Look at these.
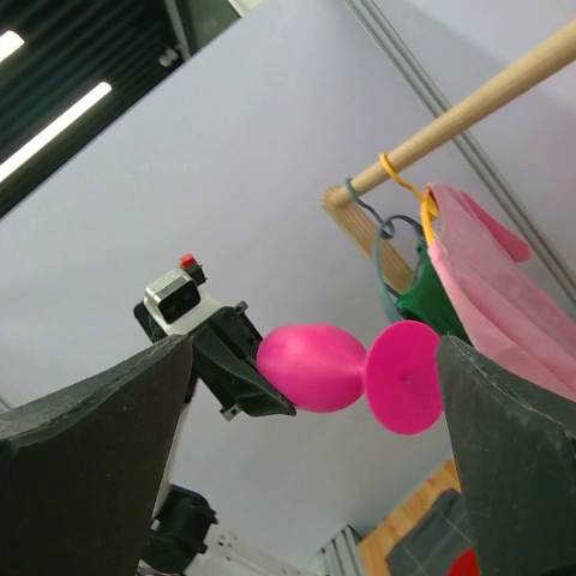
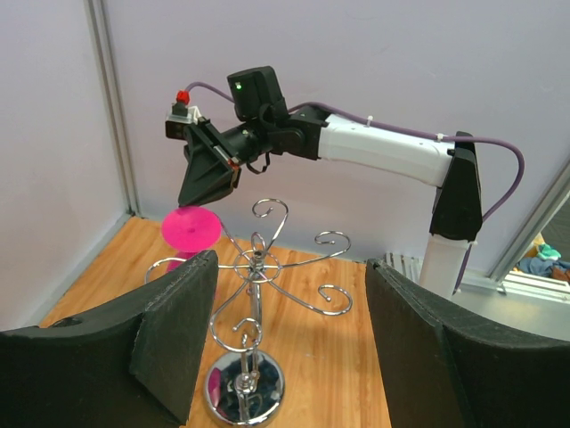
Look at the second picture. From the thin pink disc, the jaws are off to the right as seen in the photo.
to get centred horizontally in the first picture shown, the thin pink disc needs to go left.
